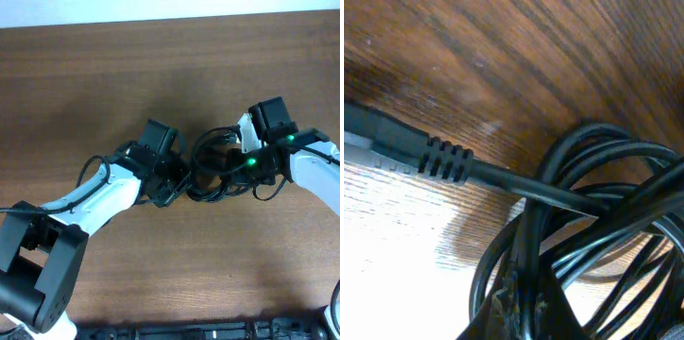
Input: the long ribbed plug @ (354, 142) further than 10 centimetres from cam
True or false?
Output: False.
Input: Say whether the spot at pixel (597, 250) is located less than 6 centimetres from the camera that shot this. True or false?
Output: False.
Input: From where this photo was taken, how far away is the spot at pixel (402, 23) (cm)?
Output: 7.0 centimetres.
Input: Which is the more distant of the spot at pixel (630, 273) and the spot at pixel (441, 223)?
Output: The spot at pixel (630, 273).
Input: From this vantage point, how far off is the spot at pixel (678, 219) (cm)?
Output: 10.4 centimetres.
